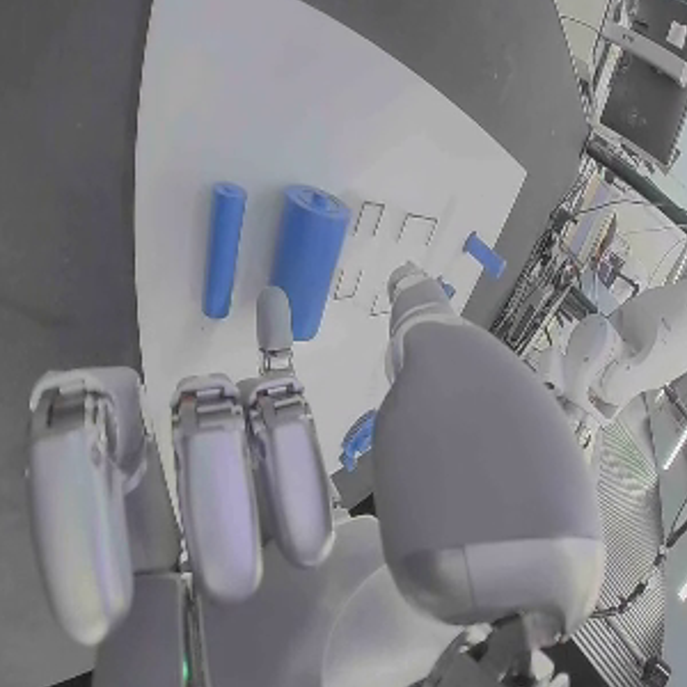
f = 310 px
> How far back from the lens is the thick cylinder at (310, 262), in cm? Answer in a sentence.
Relative to the camera, the thick cylinder at (310, 262) sits at a depth of 13.7 cm.
> dist the thick cylinder at (310, 262) to the thin cylinder at (220, 246), in cm? Answer in a sentence.
distance from the thick cylinder at (310, 262) to the thin cylinder at (220, 246) is roughly 4.0 cm
> Checking: how far is the thin cylinder at (220, 246) from my camera right now, in cm? Answer in a sentence.
The camera is separated from the thin cylinder at (220, 246) by 12.3 cm.
> Find the depth of the spot at pixel (445, 81). Measure in cm. Answer in a sentence.
The spot at pixel (445, 81) has a depth from the camera of 16.6 cm.
> How much distance lies between the spot at pixel (445, 81) and the spot at pixel (404, 90), point to point, in cm? Answer in a sentence.
Measured in 3D, the distance from the spot at pixel (445, 81) to the spot at pixel (404, 90) is 4.1 cm.
> how far is the spot at pixel (230, 301) from the spot at pixel (488, 193) in real life
Measure in cm. Answer in a sentence.
The spot at pixel (488, 193) and the spot at pixel (230, 301) are 26.4 cm apart.
> Checking: how far is the spot at pixel (230, 301) from my camera right now, in cm? Answer in a sentence.
The z-distance from the camera to the spot at pixel (230, 301) is 14.1 cm.
